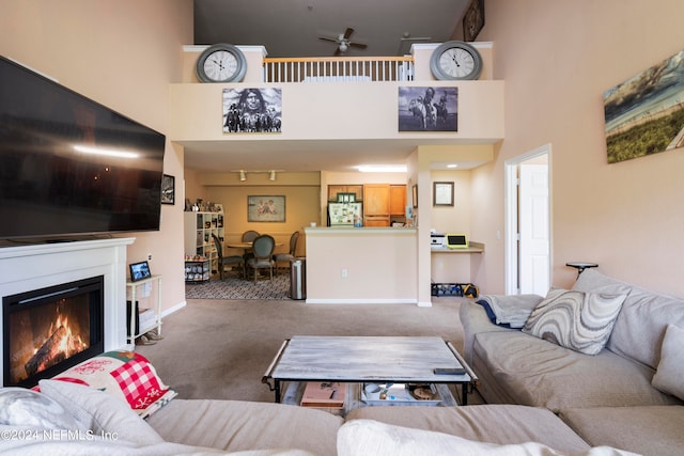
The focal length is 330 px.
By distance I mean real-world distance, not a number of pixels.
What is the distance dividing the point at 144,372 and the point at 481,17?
19.3ft

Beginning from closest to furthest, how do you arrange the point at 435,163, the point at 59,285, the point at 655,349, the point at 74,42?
the point at 655,349 < the point at 59,285 < the point at 74,42 < the point at 435,163

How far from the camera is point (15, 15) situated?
2.26m

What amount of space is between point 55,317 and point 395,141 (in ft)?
12.7

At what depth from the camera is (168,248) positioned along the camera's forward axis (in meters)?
4.21

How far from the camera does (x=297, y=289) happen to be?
498cm

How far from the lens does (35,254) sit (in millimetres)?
2062

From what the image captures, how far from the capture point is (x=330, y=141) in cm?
433

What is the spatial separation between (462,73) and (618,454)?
15.4ft

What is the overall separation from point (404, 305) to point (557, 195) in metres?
2.42

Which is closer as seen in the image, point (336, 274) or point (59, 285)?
point (59, 285)

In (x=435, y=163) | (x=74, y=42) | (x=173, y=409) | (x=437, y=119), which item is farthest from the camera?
(x=435, y=163)

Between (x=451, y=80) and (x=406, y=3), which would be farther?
(x=406, y=3)

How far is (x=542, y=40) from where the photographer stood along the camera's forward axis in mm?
3271

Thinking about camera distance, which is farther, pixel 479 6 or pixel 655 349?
pixel 479 6

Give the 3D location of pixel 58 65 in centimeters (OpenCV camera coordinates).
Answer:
(-228, -131, 262)

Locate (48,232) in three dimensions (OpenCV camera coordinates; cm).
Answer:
(-184, 3, 204)

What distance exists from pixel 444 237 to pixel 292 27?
4761 mm

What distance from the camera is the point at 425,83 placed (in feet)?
13.8

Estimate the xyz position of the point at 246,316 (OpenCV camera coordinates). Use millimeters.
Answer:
(-1220, 1132, 4148)

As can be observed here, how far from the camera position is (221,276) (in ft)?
22.2

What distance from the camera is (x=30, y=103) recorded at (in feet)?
6.03

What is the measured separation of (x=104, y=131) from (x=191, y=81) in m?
2.52
